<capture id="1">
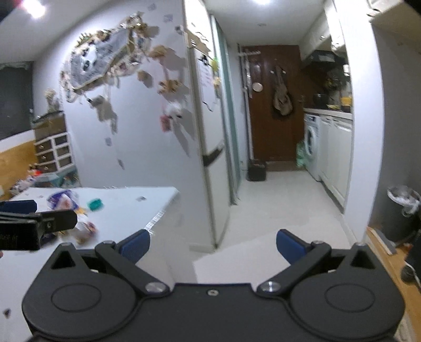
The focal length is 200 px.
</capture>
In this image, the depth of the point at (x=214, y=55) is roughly 1.35m.
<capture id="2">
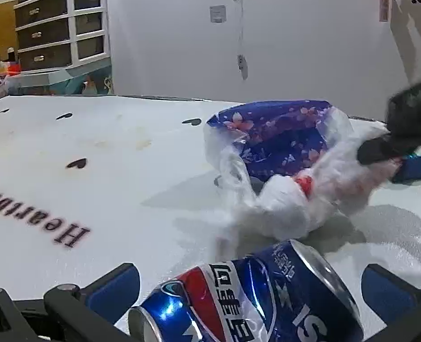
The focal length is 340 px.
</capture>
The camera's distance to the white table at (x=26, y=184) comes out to 0.36m.
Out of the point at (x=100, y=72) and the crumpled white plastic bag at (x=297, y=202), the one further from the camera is the point at (x=100, y=72).
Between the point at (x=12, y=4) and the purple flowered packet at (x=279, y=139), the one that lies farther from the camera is the point at (x=12, y=4).
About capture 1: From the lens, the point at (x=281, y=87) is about 2.64m away.
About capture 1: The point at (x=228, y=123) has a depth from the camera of 1.73m.
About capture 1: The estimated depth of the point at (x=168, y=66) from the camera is 0.95m.
